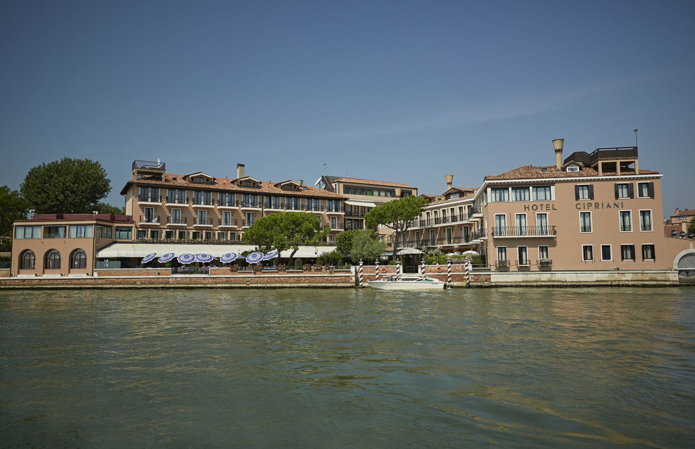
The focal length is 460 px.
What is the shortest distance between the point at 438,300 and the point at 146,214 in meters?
36.9

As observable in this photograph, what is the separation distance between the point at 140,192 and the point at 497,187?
37.7 metres

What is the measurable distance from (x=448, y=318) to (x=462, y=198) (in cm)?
3659

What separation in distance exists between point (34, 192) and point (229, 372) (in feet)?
175

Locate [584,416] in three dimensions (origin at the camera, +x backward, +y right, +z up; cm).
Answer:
(-746, 389, -315)

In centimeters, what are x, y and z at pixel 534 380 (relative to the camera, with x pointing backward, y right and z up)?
(-952, 391, -327)

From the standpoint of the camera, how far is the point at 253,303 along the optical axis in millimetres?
26359

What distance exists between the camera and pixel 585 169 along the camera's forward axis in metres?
41.7

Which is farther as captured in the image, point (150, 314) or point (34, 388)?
point (150, 314)

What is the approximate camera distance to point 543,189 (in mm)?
39844

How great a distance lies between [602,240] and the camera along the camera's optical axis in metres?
38.6

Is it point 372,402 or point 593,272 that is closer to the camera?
point 372,402

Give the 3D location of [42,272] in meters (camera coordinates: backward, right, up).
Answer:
(-42.72, -28.59, -4.48)

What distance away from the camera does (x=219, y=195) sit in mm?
54969

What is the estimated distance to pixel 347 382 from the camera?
31.6 ft

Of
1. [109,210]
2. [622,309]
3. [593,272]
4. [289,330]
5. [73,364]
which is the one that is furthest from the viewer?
[109,210]

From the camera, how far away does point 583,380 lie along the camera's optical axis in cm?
951

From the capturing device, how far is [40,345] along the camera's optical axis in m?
13.9

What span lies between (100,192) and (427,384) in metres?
57.2

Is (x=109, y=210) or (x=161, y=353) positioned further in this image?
(x=109, y=210)

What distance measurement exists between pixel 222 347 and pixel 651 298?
25.2 meters

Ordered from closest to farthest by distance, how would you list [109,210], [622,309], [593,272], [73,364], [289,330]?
[73,364]
[289,330]
[622,309]
[593,272]
[109,210]

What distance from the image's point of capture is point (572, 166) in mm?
41531
